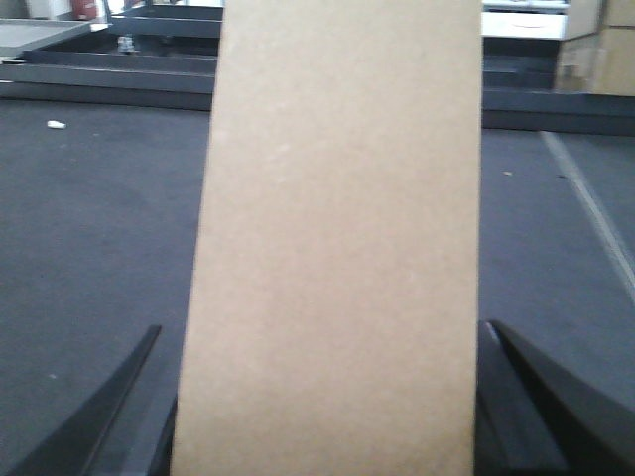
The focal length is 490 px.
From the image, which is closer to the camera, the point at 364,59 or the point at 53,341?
the point at 364,59

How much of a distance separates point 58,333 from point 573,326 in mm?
546

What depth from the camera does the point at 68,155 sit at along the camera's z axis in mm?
891

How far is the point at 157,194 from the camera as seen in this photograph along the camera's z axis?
769 mm

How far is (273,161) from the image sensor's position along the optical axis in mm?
95

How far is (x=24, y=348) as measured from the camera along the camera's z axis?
49.7cm

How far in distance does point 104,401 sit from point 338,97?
7.0cm

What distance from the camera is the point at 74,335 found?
0.52 metres

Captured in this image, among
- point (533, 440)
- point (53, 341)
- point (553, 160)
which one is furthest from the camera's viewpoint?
point (553, 160)

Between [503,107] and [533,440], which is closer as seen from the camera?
[533,440]

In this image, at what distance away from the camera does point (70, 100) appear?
110.0cm

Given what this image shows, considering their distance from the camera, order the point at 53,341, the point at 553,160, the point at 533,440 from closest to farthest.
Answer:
the point at 533,440, the point at 53,341, the point at 553,160

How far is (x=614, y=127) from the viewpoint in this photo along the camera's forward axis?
0.96 m

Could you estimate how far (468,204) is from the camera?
0.307 feet

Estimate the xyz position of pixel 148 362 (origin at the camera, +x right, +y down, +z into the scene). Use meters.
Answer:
(-0.034, 0.029, 0.101)

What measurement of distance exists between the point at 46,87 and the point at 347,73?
119.4cm

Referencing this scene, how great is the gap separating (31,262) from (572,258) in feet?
2.25

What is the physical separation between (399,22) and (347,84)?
17 mm

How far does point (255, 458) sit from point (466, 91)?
3.10 inches

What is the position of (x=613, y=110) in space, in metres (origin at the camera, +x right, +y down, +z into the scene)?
(0.565, -0.212, 0.944)

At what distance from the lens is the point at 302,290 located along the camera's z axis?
90 mm

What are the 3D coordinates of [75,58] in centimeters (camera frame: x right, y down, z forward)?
(-57.4, -39.1, 118.1)
